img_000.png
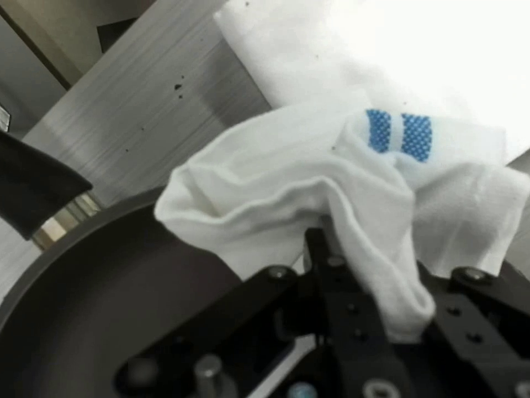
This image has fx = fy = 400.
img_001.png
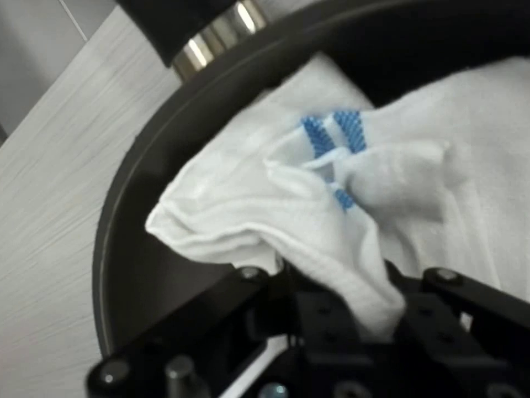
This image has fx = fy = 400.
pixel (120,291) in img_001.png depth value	20.8 cm
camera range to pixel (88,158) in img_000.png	24.7 cm
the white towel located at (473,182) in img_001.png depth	15.9 cm
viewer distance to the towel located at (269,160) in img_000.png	16.8 cm
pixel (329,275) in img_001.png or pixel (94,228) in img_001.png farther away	Pixel (94,228) in img_001.png
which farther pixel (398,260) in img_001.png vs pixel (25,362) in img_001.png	Pixel (25,362) in img_001.png
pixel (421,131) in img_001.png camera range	15.7 cm
